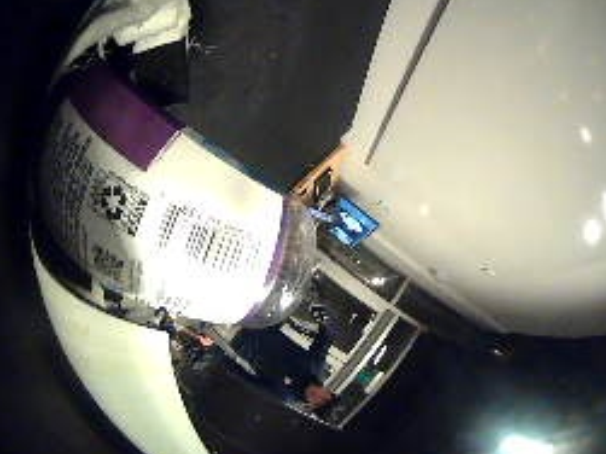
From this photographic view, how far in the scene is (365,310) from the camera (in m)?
2.239

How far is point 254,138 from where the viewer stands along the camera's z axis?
0.430 meters

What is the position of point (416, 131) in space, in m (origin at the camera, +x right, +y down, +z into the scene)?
(0.461, -0.395, 0.593)

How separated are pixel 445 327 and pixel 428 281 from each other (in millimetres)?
1533

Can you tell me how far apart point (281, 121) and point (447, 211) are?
0.955m

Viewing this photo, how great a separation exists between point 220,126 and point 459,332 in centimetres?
393.4

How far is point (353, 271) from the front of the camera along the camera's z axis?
7.657 feet

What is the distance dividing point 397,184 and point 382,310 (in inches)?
70.48

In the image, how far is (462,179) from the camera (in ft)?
1.926

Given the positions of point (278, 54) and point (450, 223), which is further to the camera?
point (450, 223)

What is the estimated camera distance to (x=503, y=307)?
107.0 centimetres

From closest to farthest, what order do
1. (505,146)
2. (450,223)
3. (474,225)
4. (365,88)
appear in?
(505,146)
(365,88)
(474,225)
(450,223)

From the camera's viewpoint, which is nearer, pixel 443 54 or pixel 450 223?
pixel 443 54

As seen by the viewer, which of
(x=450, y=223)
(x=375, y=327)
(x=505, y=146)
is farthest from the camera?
(x=375, y=327)

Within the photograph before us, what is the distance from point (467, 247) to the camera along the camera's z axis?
894mm

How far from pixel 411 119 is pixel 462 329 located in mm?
3595

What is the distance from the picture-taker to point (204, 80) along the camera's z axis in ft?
0.773

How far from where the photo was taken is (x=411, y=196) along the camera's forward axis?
93.4cm

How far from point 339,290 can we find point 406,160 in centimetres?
193.1

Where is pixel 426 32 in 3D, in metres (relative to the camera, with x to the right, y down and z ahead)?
(0.335, -0.593, 0.265)

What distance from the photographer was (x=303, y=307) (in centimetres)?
213.4

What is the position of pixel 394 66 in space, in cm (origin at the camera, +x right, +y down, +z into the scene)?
(30.0, -58.1, 44.2)
